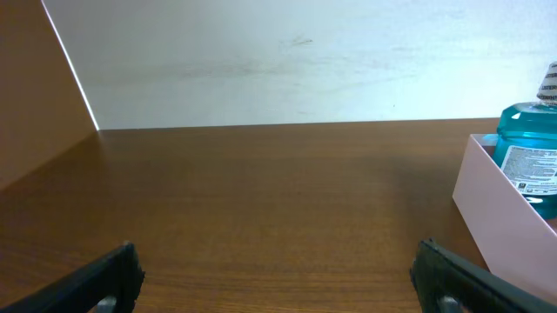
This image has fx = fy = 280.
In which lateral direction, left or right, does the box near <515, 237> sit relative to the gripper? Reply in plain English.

Compared with the jaws, the box near <515, 237> is off to the right.

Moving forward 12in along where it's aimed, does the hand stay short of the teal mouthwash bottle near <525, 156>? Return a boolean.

False

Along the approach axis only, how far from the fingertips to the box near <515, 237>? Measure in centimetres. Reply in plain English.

The approach depth from the fingertips to the box near <515, 237> is about 11.0cm.

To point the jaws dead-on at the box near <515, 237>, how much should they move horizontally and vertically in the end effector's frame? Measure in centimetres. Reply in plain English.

The alignment correction needed for the box near <515, 237> in the gripper's frame is 19.9cm to the right and 9.1cm down.

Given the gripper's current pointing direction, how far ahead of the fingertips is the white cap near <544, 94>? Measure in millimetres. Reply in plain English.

Counting only the direction the gripper points, the white cap near <544, 94> is ahead of the jaw tips by 191mm.

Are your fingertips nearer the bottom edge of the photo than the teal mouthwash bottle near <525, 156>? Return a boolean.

True.

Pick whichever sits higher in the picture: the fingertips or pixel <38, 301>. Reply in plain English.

The fingertips are higher in the picture.

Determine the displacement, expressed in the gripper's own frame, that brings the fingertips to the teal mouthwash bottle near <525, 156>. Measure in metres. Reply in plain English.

Using the gripper's own axes, the move from the fingertips to the teal mouthwash bottle near <525, 156> is 0.251m to the right, 0.052m down and 0.186m forward.

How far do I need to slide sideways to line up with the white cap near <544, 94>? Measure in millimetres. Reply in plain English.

Seen from the wrist camera, the white cap near <544, 94> is offset from the fingertips by 249mm to the right.

